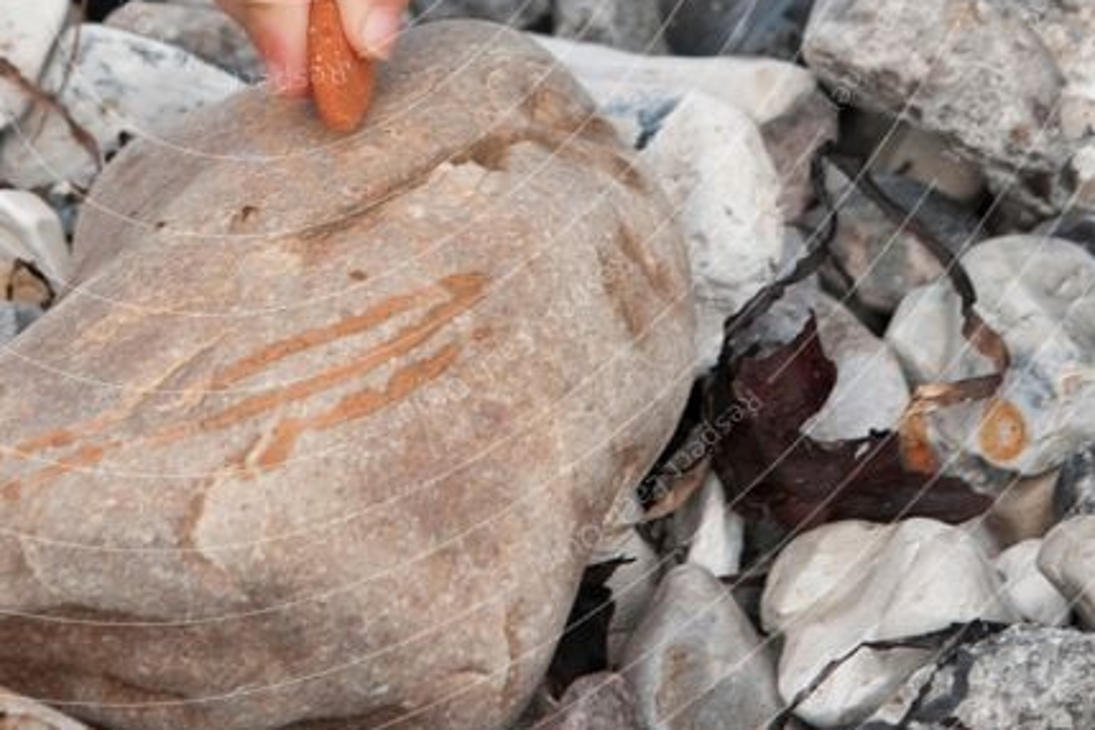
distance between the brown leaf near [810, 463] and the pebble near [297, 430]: 11.0cm
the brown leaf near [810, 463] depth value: 69.4cm
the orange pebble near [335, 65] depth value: 69.2cm
